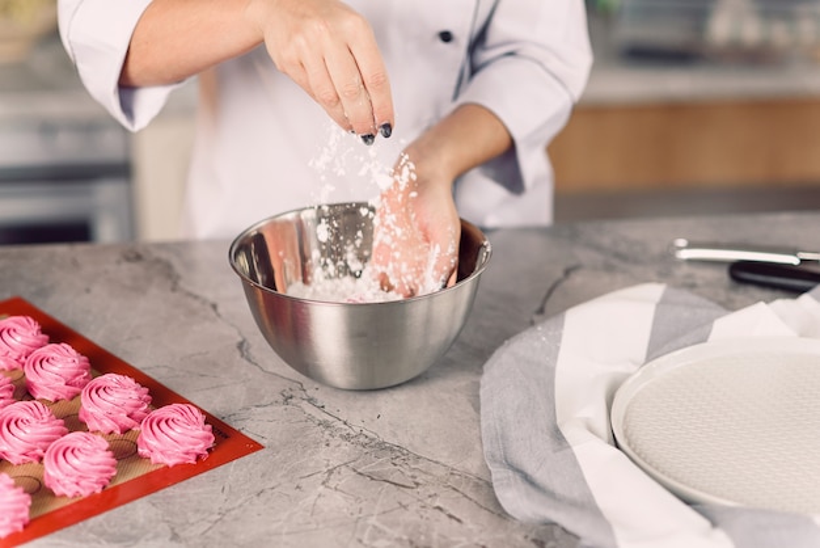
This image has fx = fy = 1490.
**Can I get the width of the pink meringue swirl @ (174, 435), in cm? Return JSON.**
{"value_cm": 6.4}

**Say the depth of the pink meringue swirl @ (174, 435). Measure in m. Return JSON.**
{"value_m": 1.248}

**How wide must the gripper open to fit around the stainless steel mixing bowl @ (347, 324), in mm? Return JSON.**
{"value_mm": 216}

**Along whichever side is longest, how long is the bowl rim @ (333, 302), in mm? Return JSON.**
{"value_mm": 240}

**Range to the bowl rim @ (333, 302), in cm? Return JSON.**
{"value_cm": 128.4}

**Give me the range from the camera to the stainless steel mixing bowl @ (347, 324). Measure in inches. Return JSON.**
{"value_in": 51.0}

